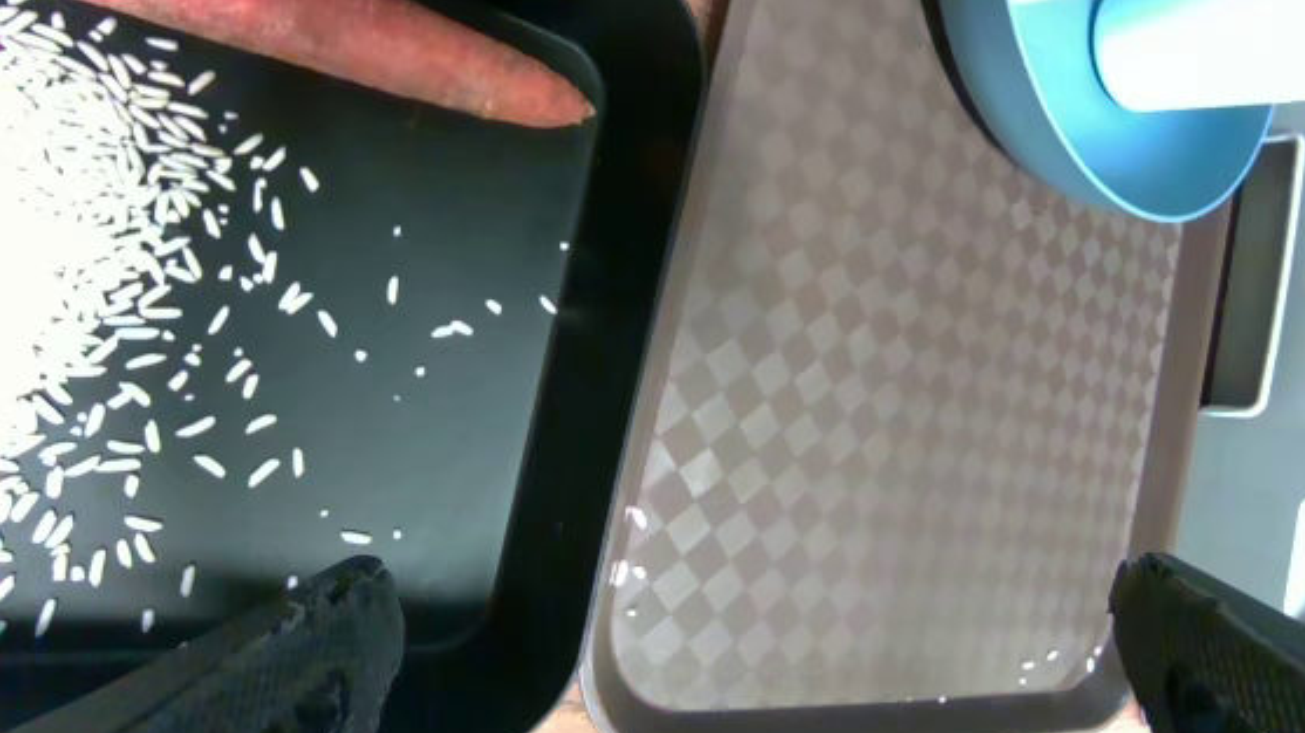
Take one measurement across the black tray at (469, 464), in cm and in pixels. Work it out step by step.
True size ≈ 9.9 cm
Opposite edges: (181, 299), (634, 399)
Apparent size = √((634 - 181)² + (399 - 299)²) = 464 px
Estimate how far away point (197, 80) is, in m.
0.159
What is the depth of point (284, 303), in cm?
17.0
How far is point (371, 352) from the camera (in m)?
0.180
